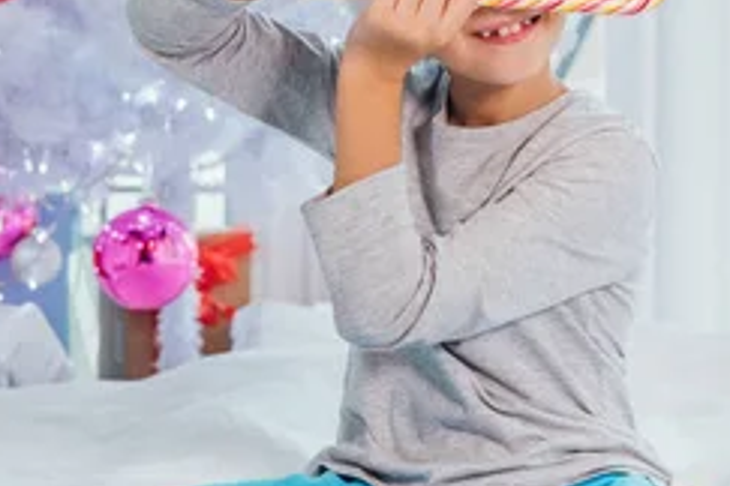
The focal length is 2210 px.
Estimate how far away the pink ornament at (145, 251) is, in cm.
263.7
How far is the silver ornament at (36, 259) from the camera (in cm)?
262.7
